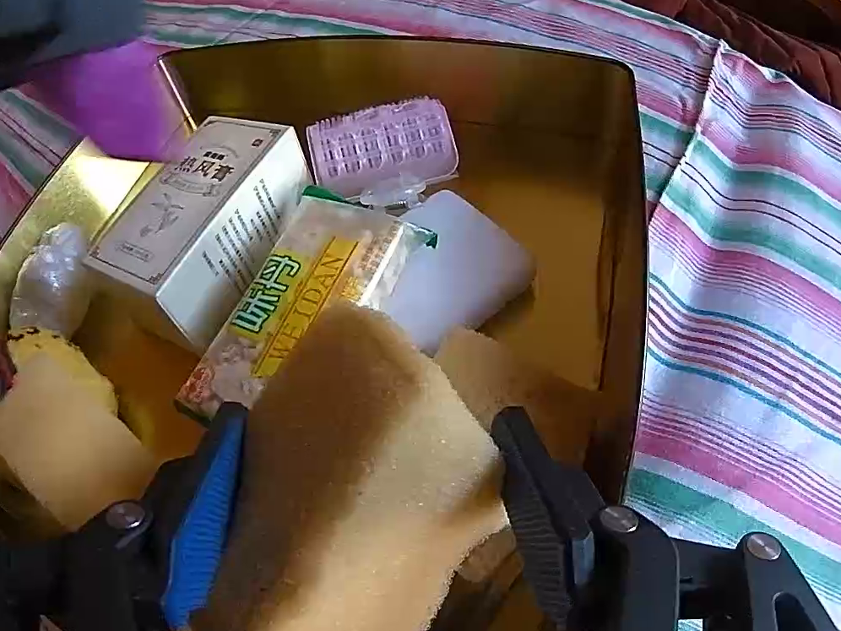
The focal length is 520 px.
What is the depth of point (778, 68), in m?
0.29
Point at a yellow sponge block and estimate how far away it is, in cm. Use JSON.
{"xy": [61, 430], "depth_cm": 12.5}
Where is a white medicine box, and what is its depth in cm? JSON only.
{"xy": [203, 226], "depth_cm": 18.6}
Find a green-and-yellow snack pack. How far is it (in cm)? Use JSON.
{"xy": [302, 297], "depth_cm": 17.2}
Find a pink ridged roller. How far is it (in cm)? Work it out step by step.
Pixel: (381, 148)
Endpoints: (314, 174), (454, 140)
Span in the image = √((454 - 314)² + (174 - 140)²) = 144 px
True span ≈ 6.3 cm
Distance = focal length × true span / span in the image = 520 × 6.3 / 144 = 22.8 cm
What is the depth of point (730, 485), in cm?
14.4
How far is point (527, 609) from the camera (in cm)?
14.0
